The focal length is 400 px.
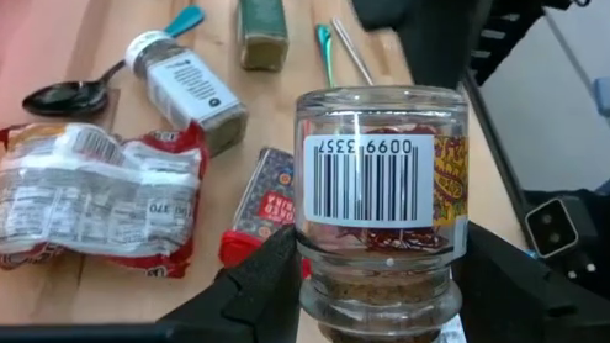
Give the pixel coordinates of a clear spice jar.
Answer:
(386, 190)

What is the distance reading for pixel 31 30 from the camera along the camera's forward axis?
1.189 ft

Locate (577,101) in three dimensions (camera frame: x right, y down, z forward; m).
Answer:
(1.503, -0.384, 2.075)

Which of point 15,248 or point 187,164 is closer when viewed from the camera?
point 15,248

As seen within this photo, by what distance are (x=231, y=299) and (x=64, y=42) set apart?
0.38m

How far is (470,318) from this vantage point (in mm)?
85

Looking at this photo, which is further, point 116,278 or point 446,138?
point 116,278

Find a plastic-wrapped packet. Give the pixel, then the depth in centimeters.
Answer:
[86, 195], 24.5 centimeters

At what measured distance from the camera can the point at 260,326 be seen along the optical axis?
0.07 m

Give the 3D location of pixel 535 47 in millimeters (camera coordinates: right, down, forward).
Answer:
(1384, -744, 2278)

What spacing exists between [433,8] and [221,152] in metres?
0.24

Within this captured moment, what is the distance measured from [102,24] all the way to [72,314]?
10.44 inches

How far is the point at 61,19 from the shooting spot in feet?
1.24

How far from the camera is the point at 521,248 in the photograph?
35.3 cm

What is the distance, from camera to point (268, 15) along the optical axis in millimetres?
388

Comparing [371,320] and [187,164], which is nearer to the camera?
[371,320]

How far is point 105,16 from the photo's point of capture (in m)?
0.39

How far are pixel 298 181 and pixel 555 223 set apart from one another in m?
0.33

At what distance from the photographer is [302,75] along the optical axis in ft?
1.35
